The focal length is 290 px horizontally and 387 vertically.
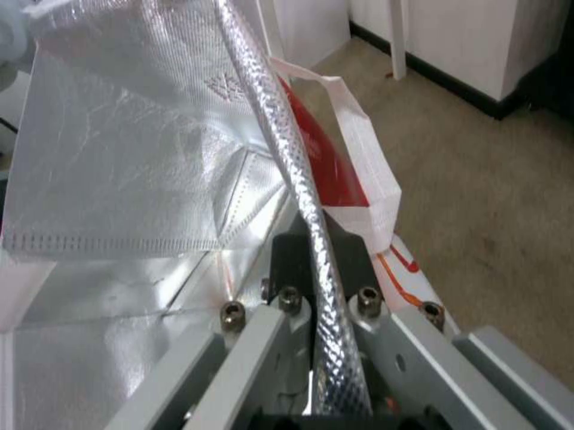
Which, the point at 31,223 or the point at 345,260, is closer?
the point at 345,260

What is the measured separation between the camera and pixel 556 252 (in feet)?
2.318

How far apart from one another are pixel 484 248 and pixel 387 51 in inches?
35.57

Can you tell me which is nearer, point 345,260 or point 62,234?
point 345,260

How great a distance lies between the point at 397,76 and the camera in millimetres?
1259

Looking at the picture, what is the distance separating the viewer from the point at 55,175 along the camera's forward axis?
0.202m

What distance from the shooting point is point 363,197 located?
0.186m

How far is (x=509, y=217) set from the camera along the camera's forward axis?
789 millimetres

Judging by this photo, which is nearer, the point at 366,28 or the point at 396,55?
the point at 396,55

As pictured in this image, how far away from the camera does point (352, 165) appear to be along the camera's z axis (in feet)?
0.636

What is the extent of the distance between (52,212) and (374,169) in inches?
8.88

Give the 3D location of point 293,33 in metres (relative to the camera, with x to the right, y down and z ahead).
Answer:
(0.034, -0.690, 1.442)

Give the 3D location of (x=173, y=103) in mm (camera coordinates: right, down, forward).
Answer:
(-90, -68, 228)

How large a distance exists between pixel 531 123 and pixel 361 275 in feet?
3.718

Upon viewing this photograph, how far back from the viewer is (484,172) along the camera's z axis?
34.87 inches

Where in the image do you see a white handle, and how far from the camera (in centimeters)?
(365, 161), 19.6 centimeters

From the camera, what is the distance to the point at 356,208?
0.599 feet

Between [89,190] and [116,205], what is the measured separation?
0.020 metres
